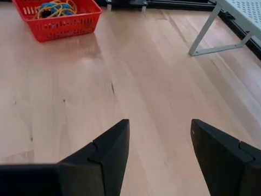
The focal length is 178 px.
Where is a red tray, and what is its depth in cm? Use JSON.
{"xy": [60, 27], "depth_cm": 35.3}
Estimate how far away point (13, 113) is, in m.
0.266
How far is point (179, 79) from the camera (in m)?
0.402
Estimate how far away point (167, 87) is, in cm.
37.8
